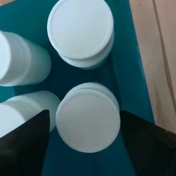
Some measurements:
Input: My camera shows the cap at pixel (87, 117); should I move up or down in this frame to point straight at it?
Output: Up.
